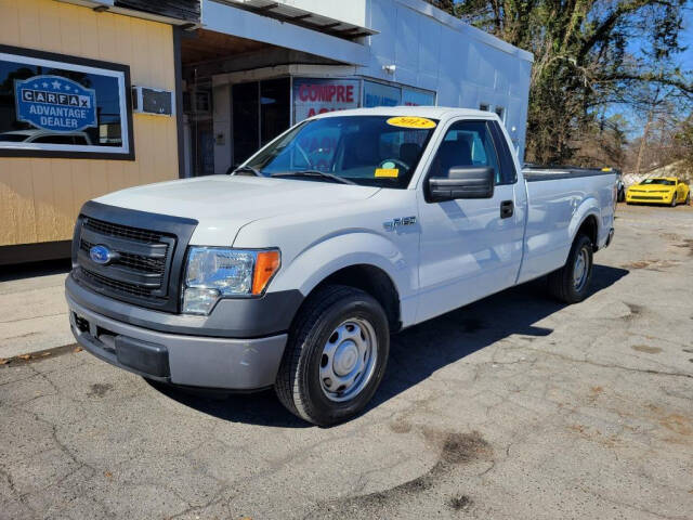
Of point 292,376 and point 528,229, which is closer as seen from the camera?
point 292,376

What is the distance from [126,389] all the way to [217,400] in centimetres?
64

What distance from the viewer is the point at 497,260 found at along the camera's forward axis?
14.8 feet

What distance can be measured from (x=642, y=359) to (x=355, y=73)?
9.10 metres

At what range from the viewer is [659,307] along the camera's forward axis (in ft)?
20.7

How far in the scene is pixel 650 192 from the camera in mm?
24484

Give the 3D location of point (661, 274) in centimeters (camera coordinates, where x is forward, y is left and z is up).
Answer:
(833, -474, -22)

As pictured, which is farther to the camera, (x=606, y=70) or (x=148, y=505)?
(x=606, y=70)

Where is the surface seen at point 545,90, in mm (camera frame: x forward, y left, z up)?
(23672, -8512, 7260)

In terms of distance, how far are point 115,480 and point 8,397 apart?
1390mm

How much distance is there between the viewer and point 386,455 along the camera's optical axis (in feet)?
9.86

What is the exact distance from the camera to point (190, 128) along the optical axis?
15.4m

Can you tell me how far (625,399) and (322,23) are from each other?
31.0 feet

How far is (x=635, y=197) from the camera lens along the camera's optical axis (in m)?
24.7

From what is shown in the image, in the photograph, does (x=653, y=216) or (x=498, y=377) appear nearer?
(x=498, y=377)

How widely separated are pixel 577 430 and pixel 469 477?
0.92 meters

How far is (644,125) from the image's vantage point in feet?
92.5

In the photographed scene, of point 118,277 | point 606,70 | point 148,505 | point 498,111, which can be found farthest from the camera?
point 606,70

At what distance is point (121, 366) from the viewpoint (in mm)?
2949

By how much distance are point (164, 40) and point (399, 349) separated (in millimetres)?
6068

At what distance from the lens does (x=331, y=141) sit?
4.31 metres

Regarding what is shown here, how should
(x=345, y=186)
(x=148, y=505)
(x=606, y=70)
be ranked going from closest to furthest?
(x=148, y=505), (x=345, y=186), (x=606, y=70)

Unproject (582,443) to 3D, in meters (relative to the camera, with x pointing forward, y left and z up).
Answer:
(3.18, -1.35, -1.06)
